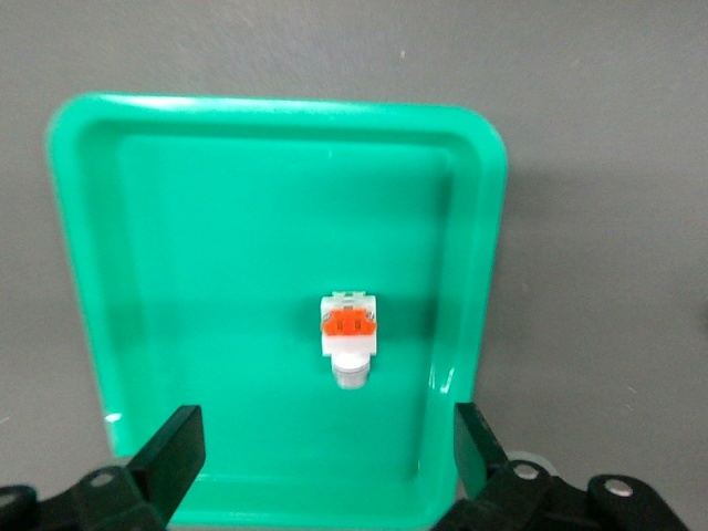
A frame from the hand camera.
What's the distance from my viewpoint to point (323, 18)?
The depth is 24.2 cm.
Of the two, point (304, 433) and point (489, 227), which is closest to the camera?
The closer one is point (489, 227).
i need the depth for point (654, 399)
The depth is 33.8 cm.
